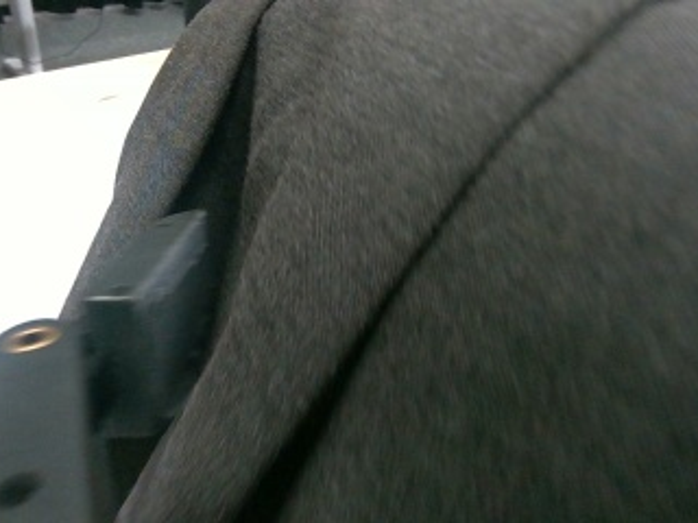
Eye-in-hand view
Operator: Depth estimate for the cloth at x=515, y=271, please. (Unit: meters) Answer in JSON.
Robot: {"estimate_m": 0.07}
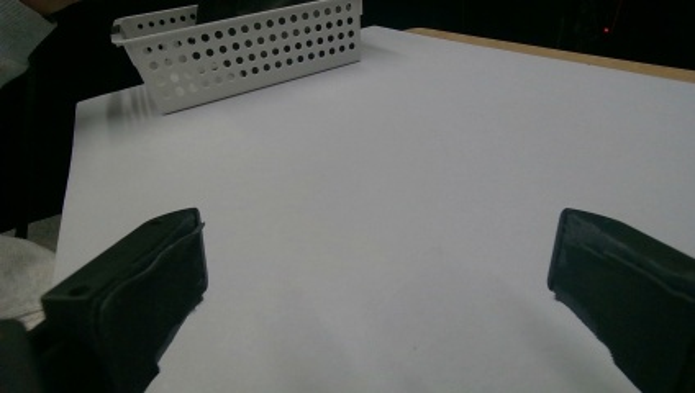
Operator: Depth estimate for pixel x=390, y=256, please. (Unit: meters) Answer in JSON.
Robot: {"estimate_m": 0.19}
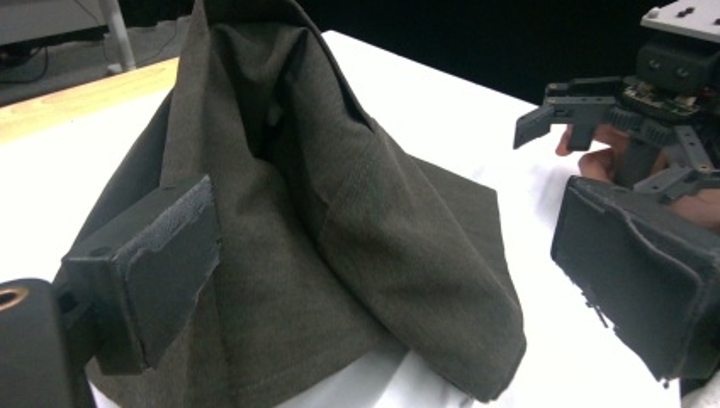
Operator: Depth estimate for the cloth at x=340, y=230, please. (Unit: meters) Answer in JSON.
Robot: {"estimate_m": 0.19}
